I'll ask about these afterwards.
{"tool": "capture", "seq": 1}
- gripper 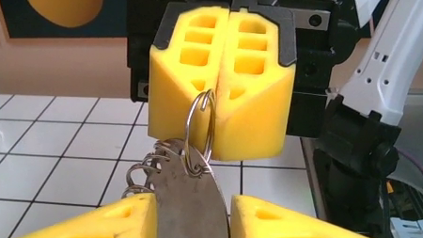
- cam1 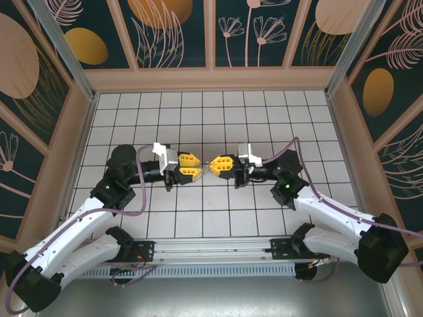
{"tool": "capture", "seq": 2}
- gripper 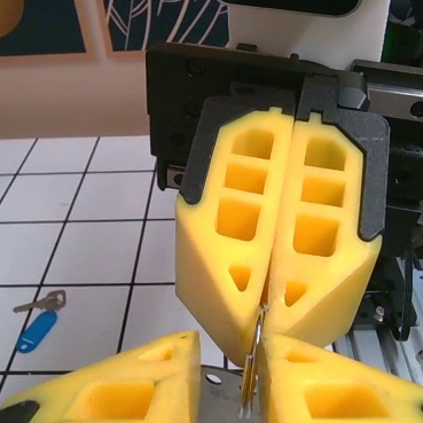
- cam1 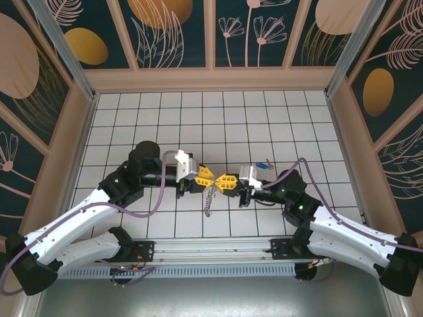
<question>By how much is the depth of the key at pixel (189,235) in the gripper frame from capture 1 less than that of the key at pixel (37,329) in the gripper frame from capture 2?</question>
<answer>32.8 cm</answer>
